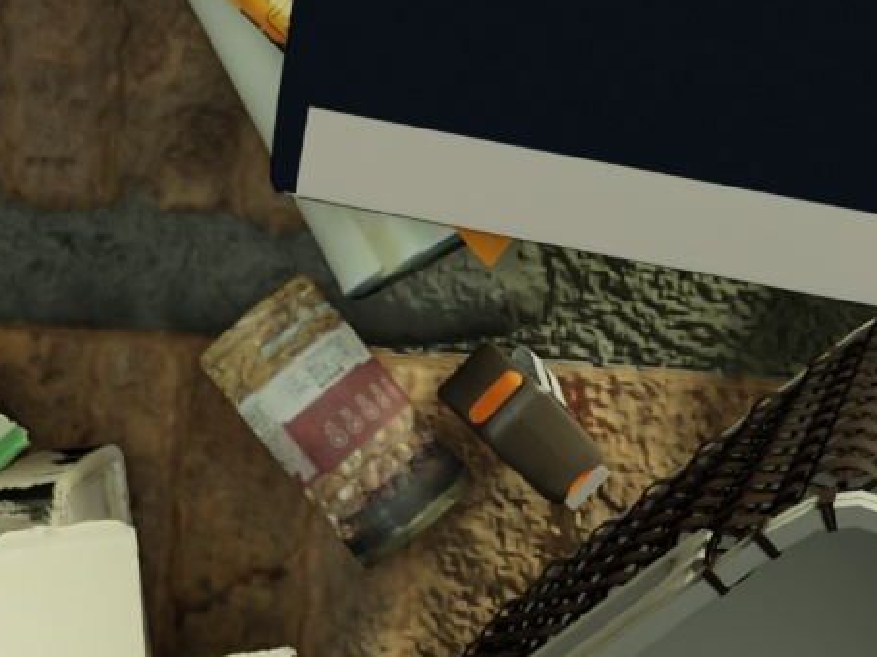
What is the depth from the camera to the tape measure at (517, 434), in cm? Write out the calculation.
Edge pixels: (467, 358), (598, 488)
Actual size across the view ~ 7.1 cm
Size in pixels = sqrt((598 - 467)**2 + (488 - 358)**2) = 185 px
Focal length ~ 1770 px
Depth = focal length * actual size / size in pixels = 1770 * 7.1 / 185 = 67.9 cm
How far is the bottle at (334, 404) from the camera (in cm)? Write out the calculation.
Edge pixels: (248, 311), (427, 528)
Actual size across the view ~ 10.9 cm
Size in pixels = sqrt((427 - 248)**2 + (528 - 311)**2) = 281 px
Depth = focal length * actual size / size in pixels = 1770 * 10.9 / 281 = 68.7 cm
